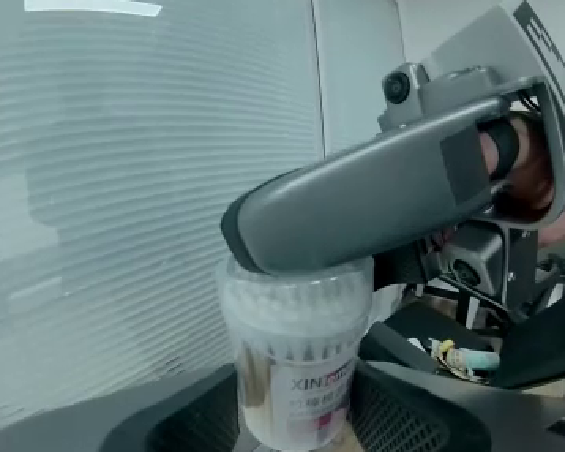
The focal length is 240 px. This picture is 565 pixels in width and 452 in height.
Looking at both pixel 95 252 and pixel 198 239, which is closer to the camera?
pixel 95 252

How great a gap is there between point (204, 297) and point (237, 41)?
622mm

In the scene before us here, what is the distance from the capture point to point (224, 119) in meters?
0.522

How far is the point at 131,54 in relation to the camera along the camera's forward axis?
358 mm

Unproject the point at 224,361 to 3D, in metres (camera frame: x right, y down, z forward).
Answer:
(-0.159, 0.364, 0.576)

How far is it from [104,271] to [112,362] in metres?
0.192

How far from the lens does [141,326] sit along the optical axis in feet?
1.383

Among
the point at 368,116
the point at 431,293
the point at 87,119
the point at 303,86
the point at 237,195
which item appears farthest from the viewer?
the point at 431,293

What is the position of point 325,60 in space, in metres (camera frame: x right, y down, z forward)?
(0.144, -0.570, 0.737)

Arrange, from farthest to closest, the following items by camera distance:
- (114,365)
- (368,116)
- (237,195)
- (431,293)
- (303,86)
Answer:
(431,293), (368,116), (303,86), (237,195), (114,365)

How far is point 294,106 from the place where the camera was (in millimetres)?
668

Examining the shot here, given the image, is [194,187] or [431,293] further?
[431,293]

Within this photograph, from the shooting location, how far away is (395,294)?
146.7cm

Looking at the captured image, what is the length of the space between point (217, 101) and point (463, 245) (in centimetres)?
54.4

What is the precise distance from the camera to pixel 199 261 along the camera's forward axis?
513 millimetres

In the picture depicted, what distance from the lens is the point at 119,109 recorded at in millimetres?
365

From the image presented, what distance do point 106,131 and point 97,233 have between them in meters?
0.177

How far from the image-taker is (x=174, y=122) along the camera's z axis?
44.2cm

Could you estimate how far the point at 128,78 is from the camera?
1.199 ft

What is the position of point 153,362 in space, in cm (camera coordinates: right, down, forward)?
(-28.7, 29.4, 43.7)

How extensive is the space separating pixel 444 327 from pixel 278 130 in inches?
39.90

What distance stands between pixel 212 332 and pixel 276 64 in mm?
734

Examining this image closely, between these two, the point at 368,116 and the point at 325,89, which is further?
the point at 368,116
